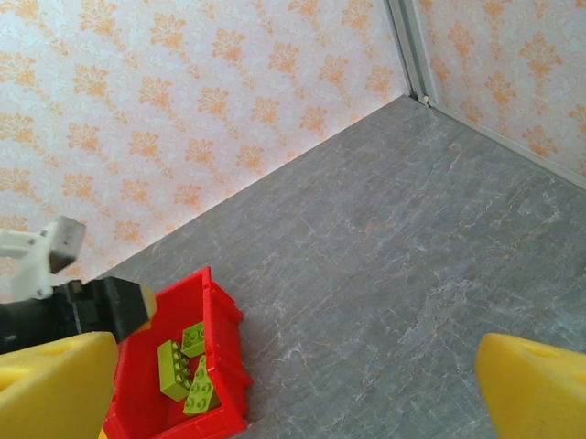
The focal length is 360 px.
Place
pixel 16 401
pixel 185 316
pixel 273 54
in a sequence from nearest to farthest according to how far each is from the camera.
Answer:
1. pixel 16 401
2. pixel 185 316
3. pixel 273 54

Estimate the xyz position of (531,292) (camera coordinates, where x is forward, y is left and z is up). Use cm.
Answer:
(32.7, -21.6, -7.0)

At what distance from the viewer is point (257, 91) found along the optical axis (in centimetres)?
62.6

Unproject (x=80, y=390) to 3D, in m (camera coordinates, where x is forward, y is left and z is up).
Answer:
(0.078, 0.048, -0.038)

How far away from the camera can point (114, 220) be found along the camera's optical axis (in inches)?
26.89

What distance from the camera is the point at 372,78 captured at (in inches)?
26.19

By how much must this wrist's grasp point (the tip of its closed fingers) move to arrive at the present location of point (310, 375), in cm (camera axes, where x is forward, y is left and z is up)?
(27.3, -1.4, -12.8)

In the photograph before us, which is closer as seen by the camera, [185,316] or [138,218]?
[185,316]

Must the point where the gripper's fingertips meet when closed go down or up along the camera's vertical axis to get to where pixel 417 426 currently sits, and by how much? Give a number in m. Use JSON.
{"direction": "down", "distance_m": 0.139}

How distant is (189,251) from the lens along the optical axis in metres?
0.623

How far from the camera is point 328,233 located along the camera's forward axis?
0.500 metres

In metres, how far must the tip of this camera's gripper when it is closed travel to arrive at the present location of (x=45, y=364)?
0.056

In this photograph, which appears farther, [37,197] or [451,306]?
[37,197]

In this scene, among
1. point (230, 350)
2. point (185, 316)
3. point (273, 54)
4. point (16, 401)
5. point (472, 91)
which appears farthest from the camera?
point (273, 54)

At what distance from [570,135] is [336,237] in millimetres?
306

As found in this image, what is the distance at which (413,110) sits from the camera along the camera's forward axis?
2.029 feet

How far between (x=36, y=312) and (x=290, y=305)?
10.19 inches

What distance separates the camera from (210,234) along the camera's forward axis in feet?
2.073

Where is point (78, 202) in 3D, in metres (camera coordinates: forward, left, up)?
(0.647, 0.399, 0.026)

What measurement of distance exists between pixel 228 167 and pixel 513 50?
19.02 inches

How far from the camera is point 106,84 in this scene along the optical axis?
56.1 cm

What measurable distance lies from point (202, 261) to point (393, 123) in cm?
39.9

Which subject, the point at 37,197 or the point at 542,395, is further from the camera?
the point at 37,197

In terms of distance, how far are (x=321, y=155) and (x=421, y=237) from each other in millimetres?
277

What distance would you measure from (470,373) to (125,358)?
1.137 feet

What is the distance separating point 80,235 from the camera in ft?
1.107

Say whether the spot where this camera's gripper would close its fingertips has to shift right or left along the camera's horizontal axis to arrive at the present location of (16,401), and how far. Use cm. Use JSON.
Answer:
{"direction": "left", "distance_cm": 4.9}
